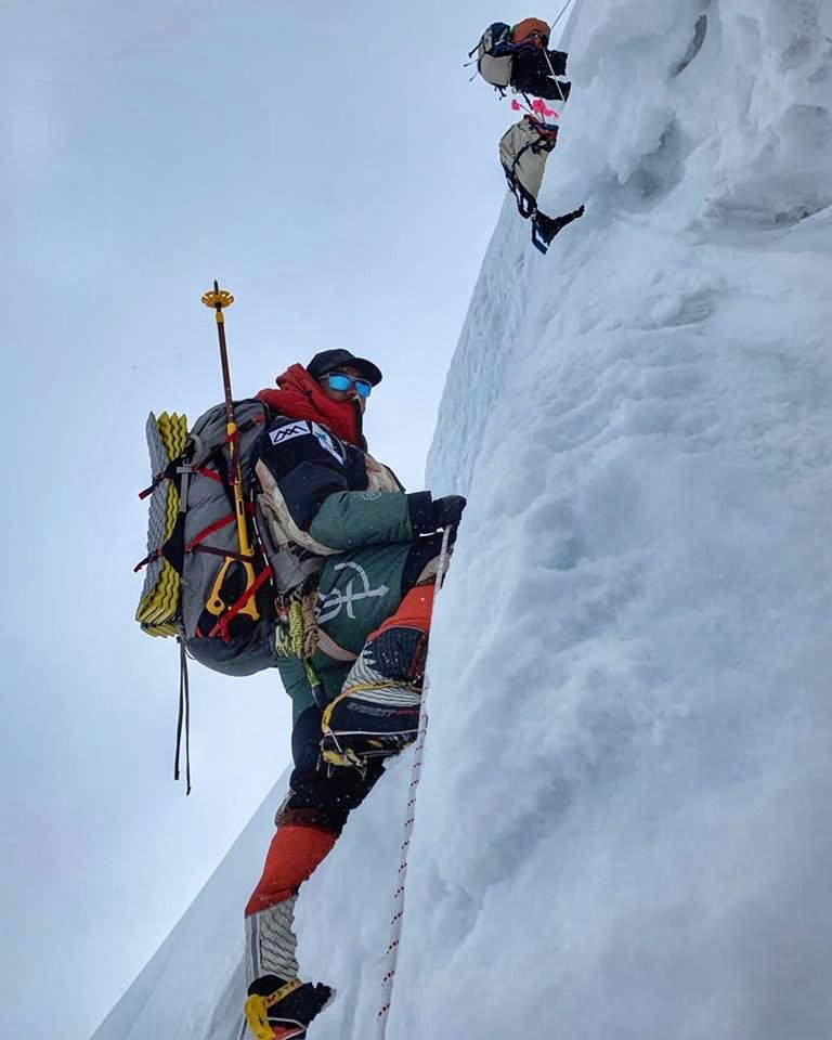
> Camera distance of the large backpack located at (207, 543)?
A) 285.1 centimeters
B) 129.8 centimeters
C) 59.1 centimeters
A) 285.1 centimeters
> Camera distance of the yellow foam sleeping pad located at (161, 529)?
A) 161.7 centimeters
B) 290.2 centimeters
B) 290.2 centimeters
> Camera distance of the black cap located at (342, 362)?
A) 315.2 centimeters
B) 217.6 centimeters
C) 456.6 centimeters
A) 315.2 centimeters
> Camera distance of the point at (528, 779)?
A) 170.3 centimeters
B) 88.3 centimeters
A) 170.3 centimeters
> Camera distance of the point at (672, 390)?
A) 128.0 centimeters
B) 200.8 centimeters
B) 200.8 centimeters
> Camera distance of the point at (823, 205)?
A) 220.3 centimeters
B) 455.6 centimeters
A) 220.3 centimeters
